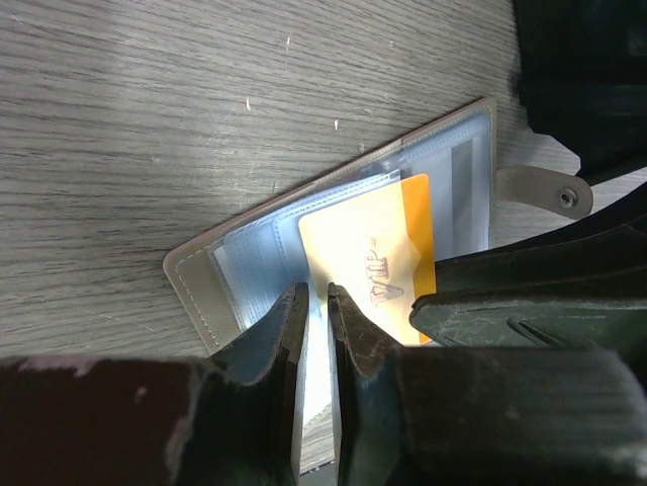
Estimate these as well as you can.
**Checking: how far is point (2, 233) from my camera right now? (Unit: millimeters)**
It's about 98 mm away.

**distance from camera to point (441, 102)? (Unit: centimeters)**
I'd estimate 16.9 cm.

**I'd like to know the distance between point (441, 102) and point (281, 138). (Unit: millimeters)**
Straight line: 78 mm.

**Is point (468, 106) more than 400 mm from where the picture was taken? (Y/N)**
N

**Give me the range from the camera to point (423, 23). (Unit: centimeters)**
Maybe 14.9 cm.

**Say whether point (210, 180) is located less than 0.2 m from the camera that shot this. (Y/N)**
Y

